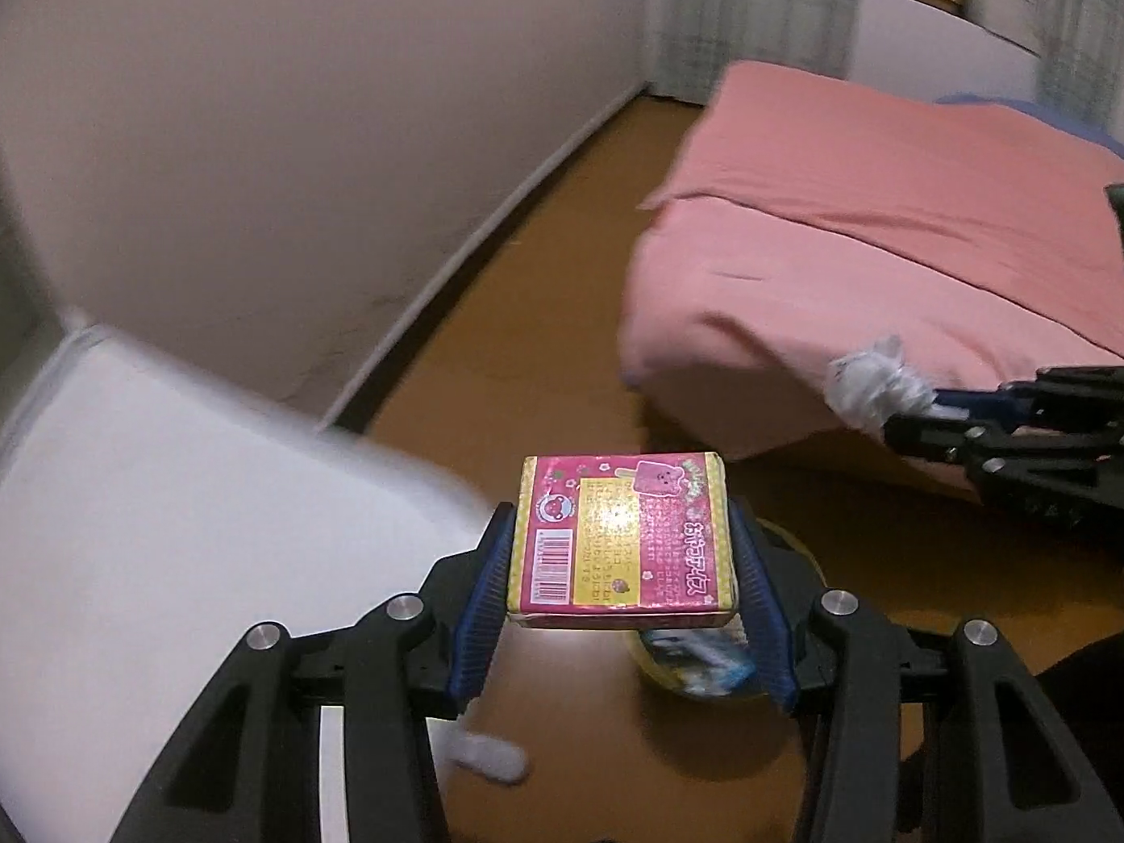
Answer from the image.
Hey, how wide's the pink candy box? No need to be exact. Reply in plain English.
The pink candy box has a width of 48 millimetres.
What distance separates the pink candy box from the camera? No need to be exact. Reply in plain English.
The camera sees the pink candy box at a depth of 104 millimetres.
